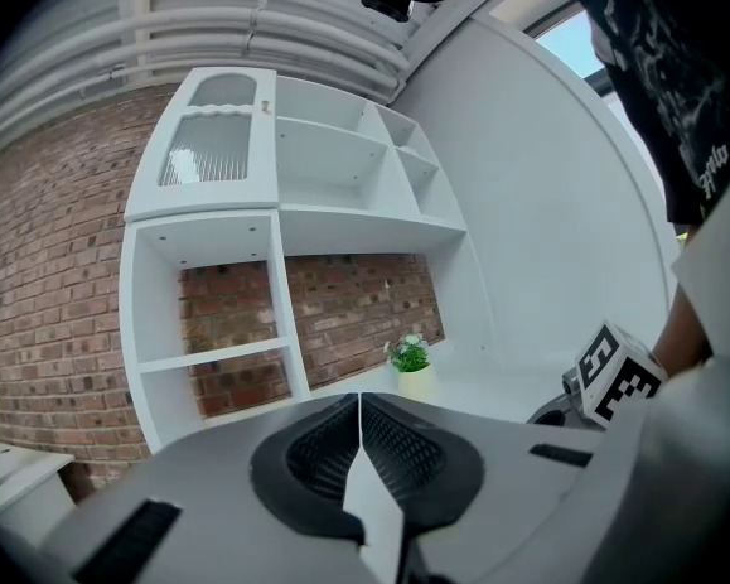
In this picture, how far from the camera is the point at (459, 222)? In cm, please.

71.4 cm

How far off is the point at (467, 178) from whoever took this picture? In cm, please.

67.8 cm

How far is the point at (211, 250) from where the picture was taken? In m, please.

0.363 m

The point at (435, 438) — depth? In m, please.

0.057 m

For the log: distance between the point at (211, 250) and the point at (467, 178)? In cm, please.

91.7 cm

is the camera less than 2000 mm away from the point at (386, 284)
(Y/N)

Y

